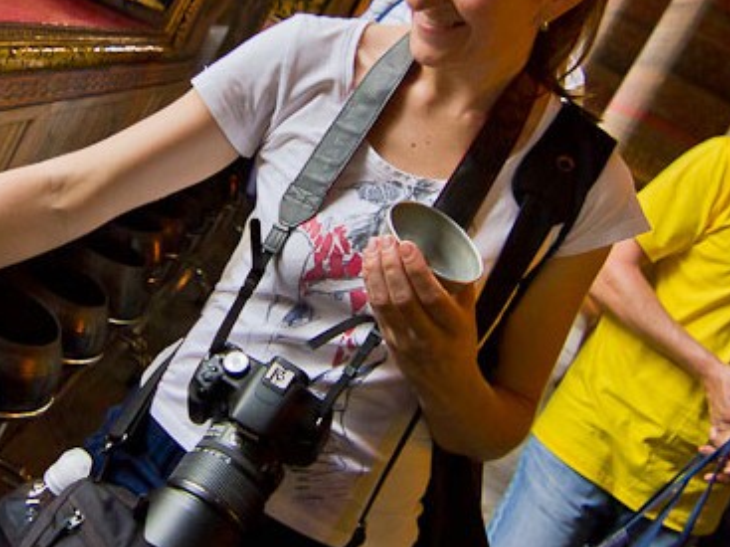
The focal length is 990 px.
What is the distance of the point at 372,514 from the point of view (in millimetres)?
1331

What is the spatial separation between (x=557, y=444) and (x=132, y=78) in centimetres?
162

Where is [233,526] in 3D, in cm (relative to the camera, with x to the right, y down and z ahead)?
(-15, 27, 109)

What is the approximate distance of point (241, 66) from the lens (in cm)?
128

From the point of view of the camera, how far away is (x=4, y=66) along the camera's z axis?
1895mm

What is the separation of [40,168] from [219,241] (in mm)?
3683

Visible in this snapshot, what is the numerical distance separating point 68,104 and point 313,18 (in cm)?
141

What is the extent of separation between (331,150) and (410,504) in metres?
0.48

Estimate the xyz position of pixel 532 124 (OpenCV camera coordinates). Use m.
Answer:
(0.21, -0.20, 1.35)

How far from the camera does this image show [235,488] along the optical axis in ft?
3.57

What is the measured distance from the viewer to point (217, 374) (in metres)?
1.15

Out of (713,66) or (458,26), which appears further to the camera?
(713,66)

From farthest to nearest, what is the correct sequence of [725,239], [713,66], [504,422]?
[713,66], [725,239], [504,422]

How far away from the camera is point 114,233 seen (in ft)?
9.66

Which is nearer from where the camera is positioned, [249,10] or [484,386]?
[484,386]

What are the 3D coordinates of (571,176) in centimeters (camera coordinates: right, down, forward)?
(25, -13, 133)

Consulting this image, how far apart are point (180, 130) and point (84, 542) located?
52 cm

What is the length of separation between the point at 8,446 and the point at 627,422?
5.62 feet

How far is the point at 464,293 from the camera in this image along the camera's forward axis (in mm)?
1160

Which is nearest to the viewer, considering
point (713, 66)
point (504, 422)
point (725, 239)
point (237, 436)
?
point (237, 436)

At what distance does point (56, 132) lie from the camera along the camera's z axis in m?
2.56

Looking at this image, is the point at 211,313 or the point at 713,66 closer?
the point at 211,313

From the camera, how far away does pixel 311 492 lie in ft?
4.21
